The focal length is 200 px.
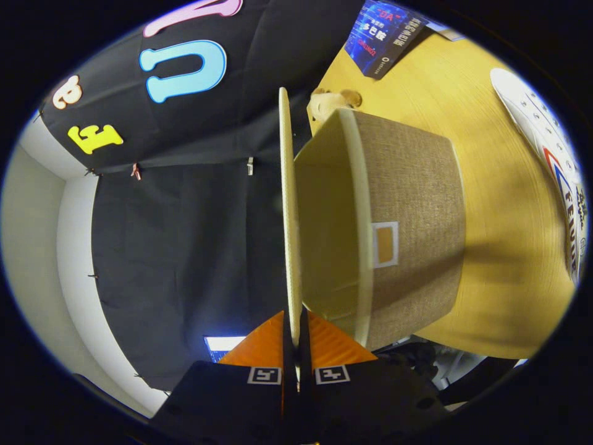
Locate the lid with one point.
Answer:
(288, 209)

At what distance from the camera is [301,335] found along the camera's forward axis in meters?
0.099

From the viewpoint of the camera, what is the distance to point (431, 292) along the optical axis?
0.174 metres

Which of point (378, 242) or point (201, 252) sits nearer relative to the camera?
point (378, 242)

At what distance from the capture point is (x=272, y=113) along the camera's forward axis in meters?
0.802

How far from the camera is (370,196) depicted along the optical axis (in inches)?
5.62

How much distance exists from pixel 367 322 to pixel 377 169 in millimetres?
147

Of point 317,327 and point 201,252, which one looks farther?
point 201,252

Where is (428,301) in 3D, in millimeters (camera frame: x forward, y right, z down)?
(174, 147, 98)

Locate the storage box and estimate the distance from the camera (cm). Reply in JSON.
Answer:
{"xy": [415, 229], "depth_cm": 15.9}

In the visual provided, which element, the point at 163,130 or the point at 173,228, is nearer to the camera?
the point at 163,130

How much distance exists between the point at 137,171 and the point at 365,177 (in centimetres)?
139.6

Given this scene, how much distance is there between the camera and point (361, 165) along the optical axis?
0.142 metres

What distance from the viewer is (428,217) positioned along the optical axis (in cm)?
16.6

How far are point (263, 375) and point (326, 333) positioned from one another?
5.4 cm

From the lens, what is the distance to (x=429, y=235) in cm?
16.6

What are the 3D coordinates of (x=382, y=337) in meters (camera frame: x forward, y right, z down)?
(0.155, 0.085, 0.128)

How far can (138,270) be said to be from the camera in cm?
90.9

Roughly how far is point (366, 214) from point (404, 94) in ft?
1.015
